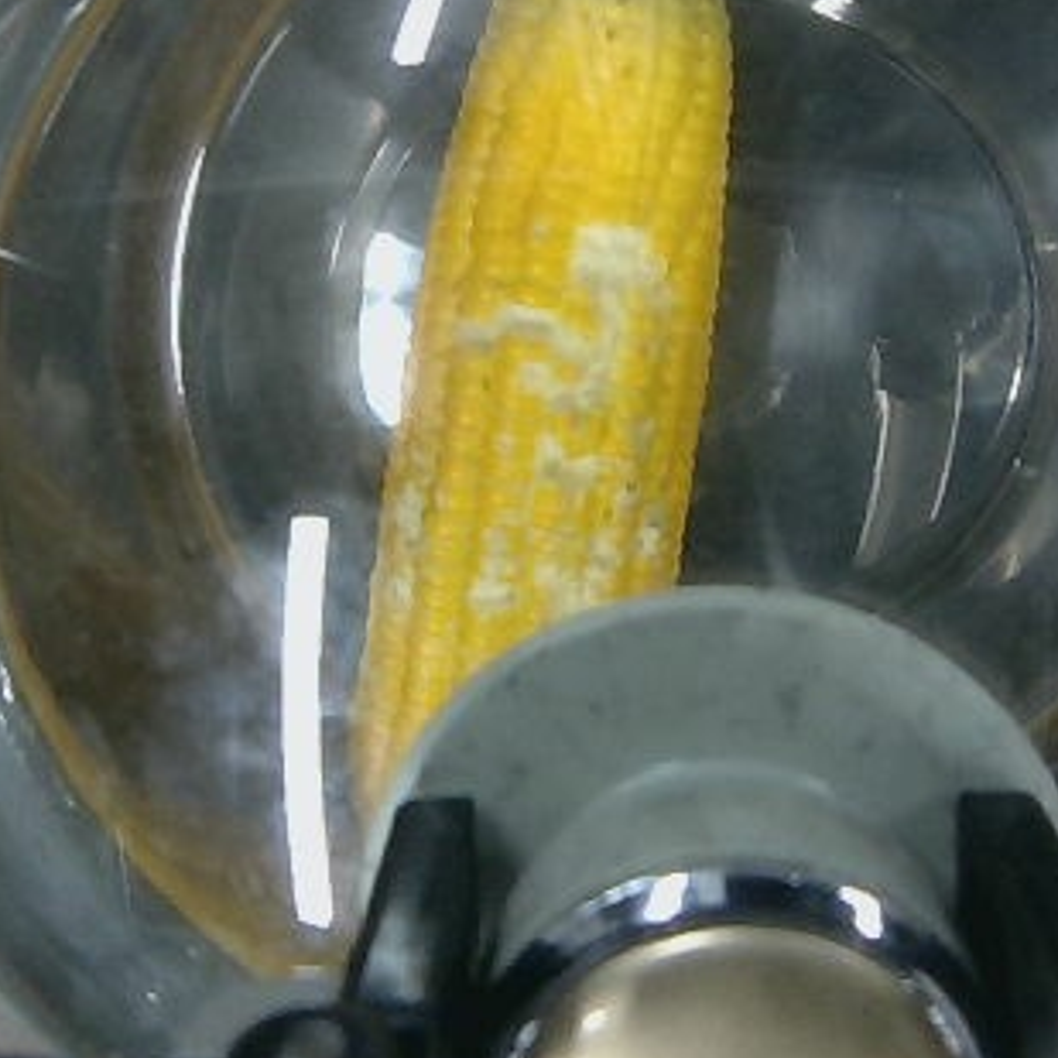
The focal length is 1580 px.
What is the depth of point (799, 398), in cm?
29.6
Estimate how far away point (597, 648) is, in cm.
15.1
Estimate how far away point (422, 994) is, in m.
0.120
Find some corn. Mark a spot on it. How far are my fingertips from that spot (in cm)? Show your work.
Where the fingertips would meet: at (717, 892), depth ≈ 16.0 cm
Corn: at (539, 470), depth ≈ 23.8 cm
Ahead = object depth - fingertip depth = 23.8 - 16.0 = 7.8 cm
Right of the fingertips ≈ -2.1 cm
Down from the fingertips ≈ -3.4 cm
Total distance = sqrt(ahead^2 + right^2 + down^2) = sqrt(7.8^2 + (-2.1)^2 + (-3.4)^2) = 8.8 cm
